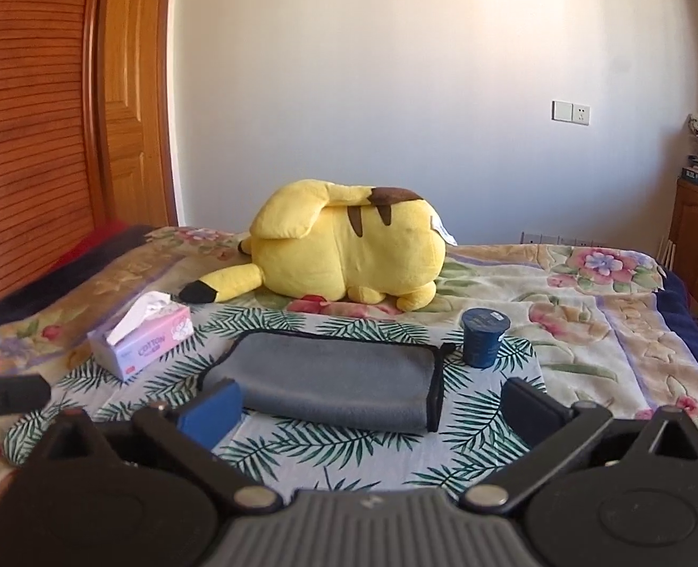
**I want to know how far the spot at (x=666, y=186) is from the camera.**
about 1.3 m

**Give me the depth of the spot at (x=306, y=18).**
about 1.5 m

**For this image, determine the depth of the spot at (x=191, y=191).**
about 2.0 m

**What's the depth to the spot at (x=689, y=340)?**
about 0.5 m

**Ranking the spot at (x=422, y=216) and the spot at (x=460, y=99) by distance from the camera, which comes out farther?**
the spot at (x=460, y=99)

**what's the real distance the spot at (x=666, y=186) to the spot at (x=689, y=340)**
about 1.2 m

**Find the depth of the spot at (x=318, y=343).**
about 0.6 m

